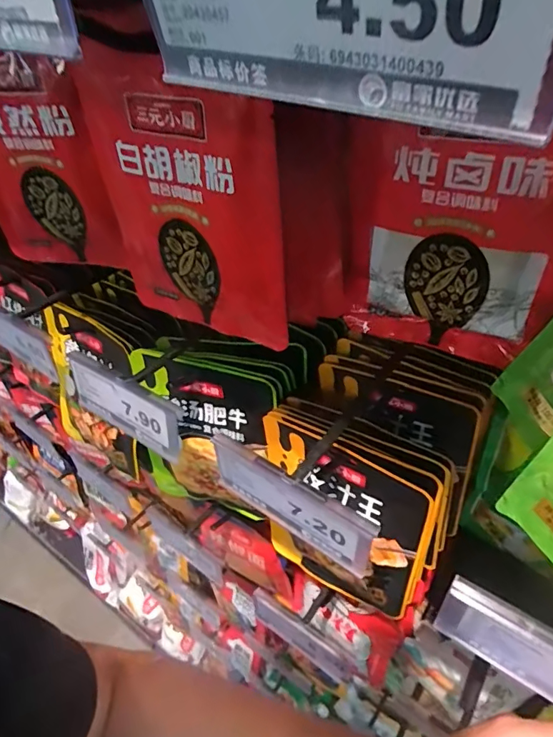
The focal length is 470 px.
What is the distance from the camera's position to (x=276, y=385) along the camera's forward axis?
1.166 feet

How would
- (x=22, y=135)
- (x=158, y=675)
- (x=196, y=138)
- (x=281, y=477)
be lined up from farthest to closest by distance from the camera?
(x=158, y=675) > (x=22, y=135) > (x=281, y=477) > (x=196, y=138)

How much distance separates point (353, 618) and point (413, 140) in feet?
1.501

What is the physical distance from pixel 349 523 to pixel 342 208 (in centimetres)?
16.7

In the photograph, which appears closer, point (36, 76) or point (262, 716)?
point (36, 76)

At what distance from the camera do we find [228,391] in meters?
0.372

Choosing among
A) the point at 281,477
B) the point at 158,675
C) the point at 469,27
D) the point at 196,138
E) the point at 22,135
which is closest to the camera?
the point at 469,27

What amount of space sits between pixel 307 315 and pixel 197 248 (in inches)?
3.19

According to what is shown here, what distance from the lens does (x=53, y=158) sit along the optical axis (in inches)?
11.97

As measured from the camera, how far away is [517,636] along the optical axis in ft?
0.642

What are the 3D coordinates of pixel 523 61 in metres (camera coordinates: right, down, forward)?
(0.042, -0.052, 0.079)

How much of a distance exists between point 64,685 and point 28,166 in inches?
14.57

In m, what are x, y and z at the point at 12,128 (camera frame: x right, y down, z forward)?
(-0.167, -0.152, 0.297)

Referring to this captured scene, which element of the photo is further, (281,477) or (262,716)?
(262,716)

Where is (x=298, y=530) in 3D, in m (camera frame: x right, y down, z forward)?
(0.012, 0.090, 0.262)

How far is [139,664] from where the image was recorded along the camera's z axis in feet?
1.222

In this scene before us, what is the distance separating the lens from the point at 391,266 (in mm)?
266

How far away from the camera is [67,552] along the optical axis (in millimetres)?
1479

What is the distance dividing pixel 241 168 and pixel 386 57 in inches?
5.49

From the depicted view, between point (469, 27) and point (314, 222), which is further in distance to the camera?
point (314, 222)

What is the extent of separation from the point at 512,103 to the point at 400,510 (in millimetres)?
268

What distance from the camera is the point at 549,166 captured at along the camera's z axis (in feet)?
0.651

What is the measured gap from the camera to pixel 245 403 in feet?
1.217
